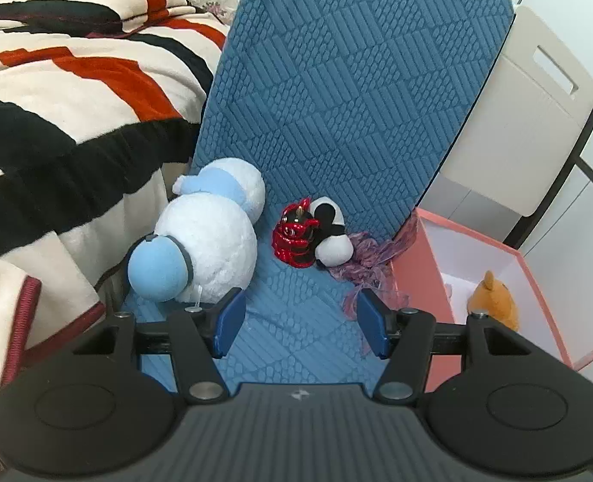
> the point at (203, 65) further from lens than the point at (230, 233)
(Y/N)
Y.
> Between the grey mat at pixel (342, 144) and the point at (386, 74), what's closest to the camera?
Not in the image.
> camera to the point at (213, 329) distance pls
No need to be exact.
10 cm.
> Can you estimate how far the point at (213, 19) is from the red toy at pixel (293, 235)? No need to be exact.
70 cm.
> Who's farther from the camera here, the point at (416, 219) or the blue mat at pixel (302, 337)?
The point at (416, 219).
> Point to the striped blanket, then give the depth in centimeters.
(66, 100), 28 cm
